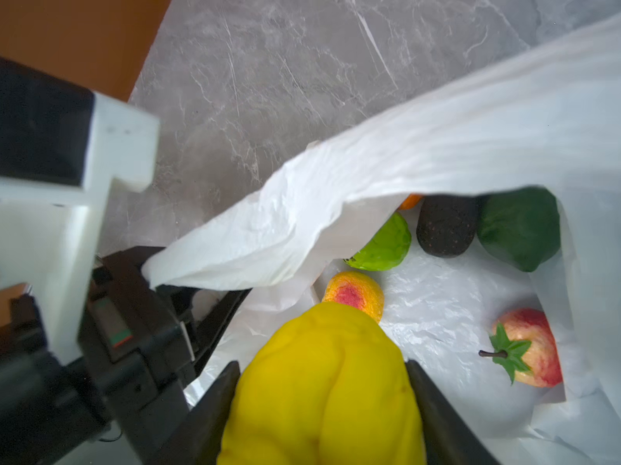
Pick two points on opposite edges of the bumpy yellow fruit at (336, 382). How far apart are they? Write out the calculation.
True span ≈ 5.2 cm
Edges: (238, 382), (410, 382)
Span in pixels = 410 - 238 = 172 px
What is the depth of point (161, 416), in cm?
10.2
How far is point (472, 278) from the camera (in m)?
0.270
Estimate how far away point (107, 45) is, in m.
0.482
